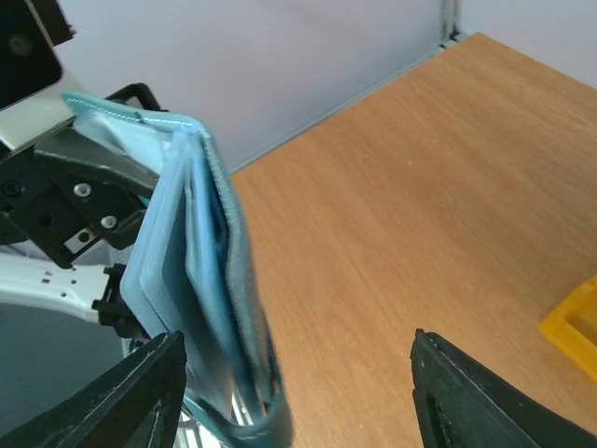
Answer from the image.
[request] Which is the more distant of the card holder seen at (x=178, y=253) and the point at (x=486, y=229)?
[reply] The point at (x=486, y=229) is the more distant one.
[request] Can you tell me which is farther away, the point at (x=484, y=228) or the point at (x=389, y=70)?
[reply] The point at (x=389, y=70) is further.
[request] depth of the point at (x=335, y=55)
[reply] I'd estimate 725 millimeters.
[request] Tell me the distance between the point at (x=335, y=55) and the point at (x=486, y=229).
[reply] About 443 millimeters apart.
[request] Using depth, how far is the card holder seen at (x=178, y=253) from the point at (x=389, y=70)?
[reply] It comes to 826 millimeters.
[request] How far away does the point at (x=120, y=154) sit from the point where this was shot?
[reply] Estimated at 157 millimeters.
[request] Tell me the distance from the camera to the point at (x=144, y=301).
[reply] Roughly 84 millimeters.
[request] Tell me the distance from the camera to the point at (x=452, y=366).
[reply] The depth is 69 millimeters.
